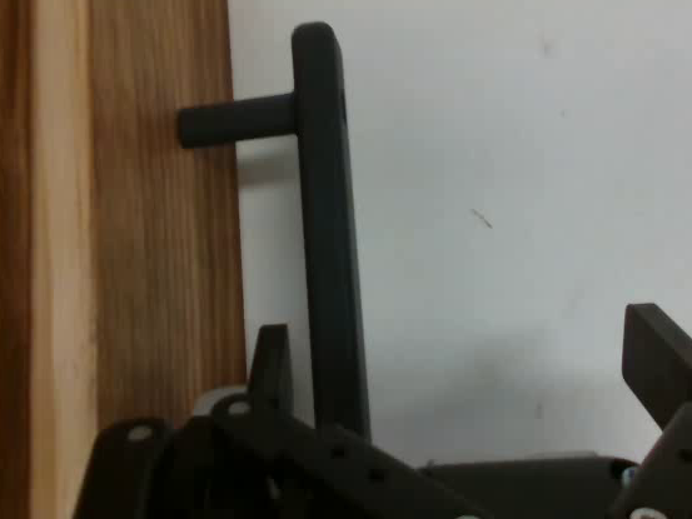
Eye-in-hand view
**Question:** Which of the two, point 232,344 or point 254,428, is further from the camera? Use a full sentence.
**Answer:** Of point 232,344 and point 254,428, the camera is farther from point 232,344.

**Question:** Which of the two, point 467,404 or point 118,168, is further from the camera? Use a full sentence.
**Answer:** Of point 467,404 and point 118,168, the camera is farther from point 467,404.

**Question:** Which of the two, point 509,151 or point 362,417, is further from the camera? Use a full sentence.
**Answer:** Of point 509,151 and point 362,417, the camera is farther from point 509,151.

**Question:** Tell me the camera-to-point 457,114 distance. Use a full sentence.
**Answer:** In camera coordinates, point 457,114 has a depth of 276 mm.

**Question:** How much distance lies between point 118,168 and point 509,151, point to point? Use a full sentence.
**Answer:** A straight line from point 118,168 to point 509,151 would be 143 mm long.

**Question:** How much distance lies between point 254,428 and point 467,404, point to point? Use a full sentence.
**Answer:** In the real scene, point 254,428 and point 467,404 are separated by 145 mm, point to point.

